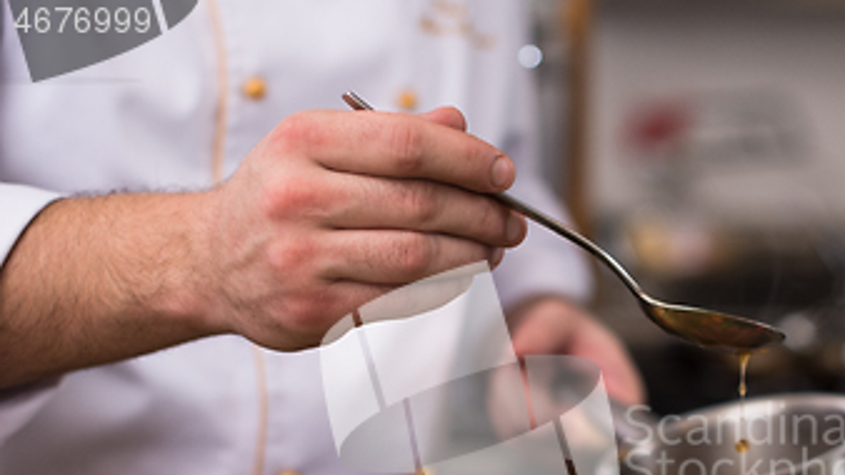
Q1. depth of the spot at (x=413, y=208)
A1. 0.608 meters

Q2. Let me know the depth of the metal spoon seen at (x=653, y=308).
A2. 0.673 meters

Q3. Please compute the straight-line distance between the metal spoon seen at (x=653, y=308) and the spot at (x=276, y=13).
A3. 0.264 meters

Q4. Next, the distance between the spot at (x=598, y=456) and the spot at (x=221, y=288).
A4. 0.182 meters

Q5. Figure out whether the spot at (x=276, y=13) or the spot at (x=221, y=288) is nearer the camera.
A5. the spot at (x=221, y=288)

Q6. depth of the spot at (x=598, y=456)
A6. 0.735 meters

